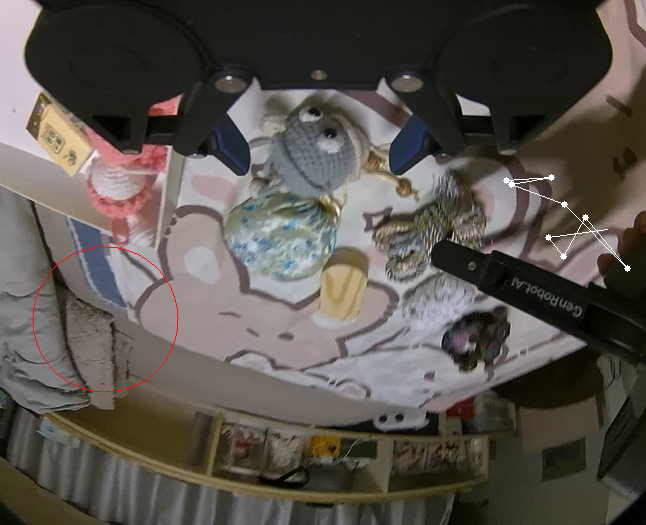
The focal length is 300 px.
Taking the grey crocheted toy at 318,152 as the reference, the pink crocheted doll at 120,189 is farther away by 3.0 centimeters.
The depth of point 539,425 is 109.3 centimeters.
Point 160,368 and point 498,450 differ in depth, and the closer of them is point 160,368.
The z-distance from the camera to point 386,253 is 23.6 centimeters.
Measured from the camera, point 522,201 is 19.7 centimeters away.
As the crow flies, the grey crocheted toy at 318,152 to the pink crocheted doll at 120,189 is 14.8 centimeters.
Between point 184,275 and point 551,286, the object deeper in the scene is point 184,275.
